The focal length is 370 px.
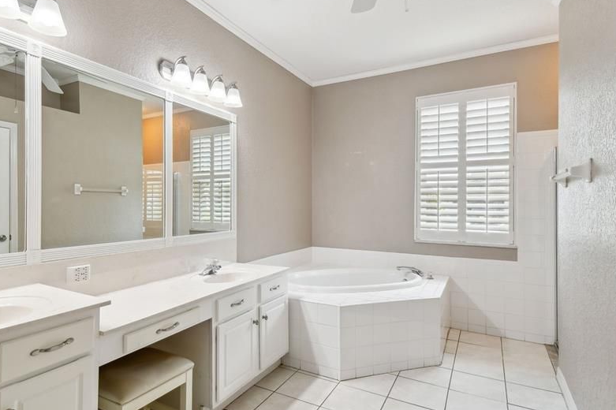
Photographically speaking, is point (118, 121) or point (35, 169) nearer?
point (35, 169)

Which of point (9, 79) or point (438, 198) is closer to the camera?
point (9, 79)

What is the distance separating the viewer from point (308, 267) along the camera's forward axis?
4.10 meters

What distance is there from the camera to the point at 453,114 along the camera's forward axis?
385cm

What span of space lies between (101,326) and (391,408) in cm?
183

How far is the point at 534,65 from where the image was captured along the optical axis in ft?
11.8

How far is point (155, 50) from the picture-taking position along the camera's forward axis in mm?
2309

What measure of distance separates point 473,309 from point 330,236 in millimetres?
1635

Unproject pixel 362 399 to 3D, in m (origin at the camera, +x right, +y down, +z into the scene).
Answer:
(0.35, 1.28, 2.49)

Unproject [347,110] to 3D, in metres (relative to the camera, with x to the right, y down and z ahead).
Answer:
(0.44, -1.09, 4.35)

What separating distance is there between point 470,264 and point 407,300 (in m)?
1.18

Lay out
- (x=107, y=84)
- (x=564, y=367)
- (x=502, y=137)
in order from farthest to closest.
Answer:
(x=502, y=137), (x=564, y=367), (x=107, y=84)

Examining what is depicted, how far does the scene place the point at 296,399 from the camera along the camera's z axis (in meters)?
2.44

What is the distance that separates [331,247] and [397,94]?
1.86 meters

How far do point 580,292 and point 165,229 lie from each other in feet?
8.02

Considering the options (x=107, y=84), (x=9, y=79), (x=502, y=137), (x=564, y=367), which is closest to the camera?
(x=9, y=79)

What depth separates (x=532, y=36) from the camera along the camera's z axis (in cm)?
352

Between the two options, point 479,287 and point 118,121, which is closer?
point 118,121

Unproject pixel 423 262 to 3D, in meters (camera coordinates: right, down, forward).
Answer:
(1.17, 0.59, 3.97)

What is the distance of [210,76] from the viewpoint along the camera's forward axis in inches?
110

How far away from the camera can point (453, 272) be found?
3850 millimetres

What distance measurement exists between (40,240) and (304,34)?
263 cm

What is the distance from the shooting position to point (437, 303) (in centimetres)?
303
